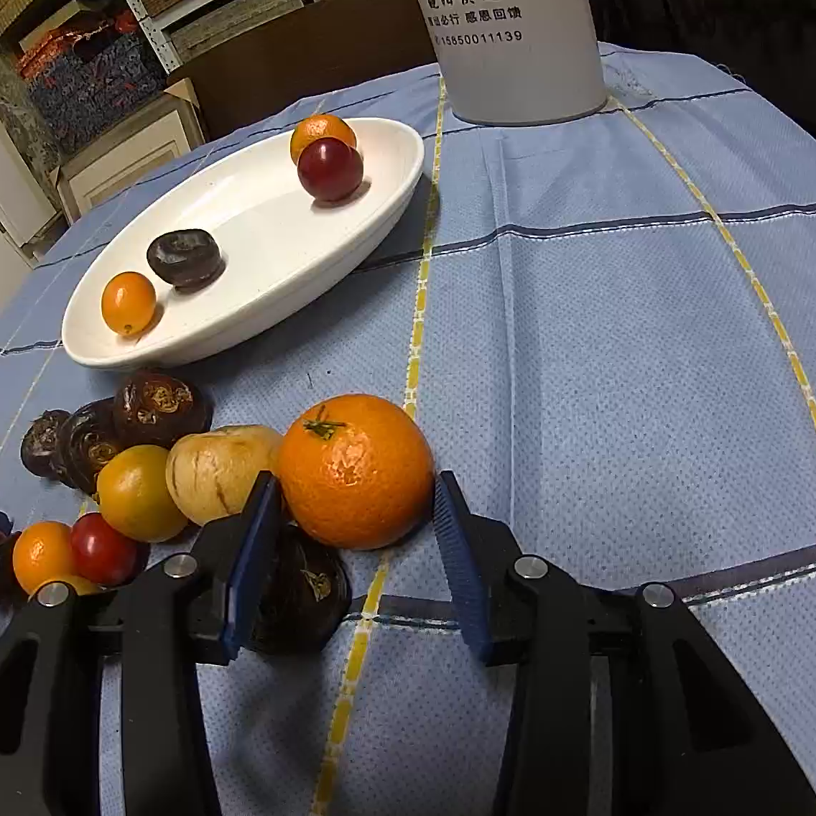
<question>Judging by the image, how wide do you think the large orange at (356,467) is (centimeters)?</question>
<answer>I'd put it at 4.1 cm.</answer>
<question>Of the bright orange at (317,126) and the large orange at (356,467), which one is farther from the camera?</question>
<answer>I'd go with the bright orange.</answer>
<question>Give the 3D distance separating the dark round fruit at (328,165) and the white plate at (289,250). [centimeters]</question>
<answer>Somewhere around 5.6 cm.</answer>
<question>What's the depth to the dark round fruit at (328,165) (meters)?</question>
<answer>Around 0.238 m.</answer>
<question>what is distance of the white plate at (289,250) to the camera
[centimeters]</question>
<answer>Approximately 24.8 cm.</answer>
